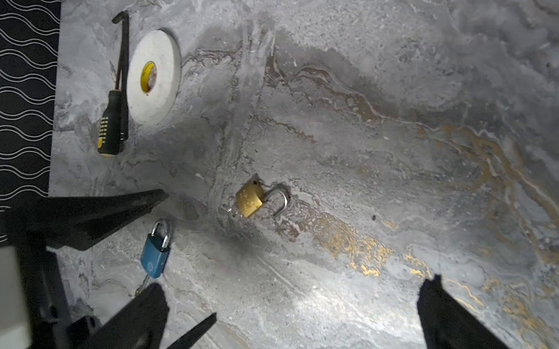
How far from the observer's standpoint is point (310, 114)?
219 millimetres

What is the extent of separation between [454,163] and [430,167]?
0.045ft

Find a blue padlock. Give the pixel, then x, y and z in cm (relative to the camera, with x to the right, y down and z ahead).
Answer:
(156, 257), at (-14.3, 8.9, 32.9)

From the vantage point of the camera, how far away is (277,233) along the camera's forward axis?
0.787 feet

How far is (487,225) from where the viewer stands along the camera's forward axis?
0.149 meters

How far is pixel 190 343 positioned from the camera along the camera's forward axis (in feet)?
0.599

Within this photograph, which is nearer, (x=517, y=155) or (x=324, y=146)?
(x=517, y=155)

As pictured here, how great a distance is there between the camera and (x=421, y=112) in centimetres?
16.8

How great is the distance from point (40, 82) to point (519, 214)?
2.949 feet

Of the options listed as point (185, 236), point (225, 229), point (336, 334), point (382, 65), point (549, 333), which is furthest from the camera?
point (185, 236)

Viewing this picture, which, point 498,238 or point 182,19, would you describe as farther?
point 182,19

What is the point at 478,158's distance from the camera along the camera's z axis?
0.493 ft

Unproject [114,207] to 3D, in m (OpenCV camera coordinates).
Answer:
(-0.117, 0.021, 0.200)

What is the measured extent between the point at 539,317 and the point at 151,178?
1.259ft

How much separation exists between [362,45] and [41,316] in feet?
0.834

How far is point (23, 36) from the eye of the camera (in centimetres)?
62.5

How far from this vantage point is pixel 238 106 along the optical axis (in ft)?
0.884

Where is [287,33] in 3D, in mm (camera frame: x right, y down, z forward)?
(7, -121, 232)
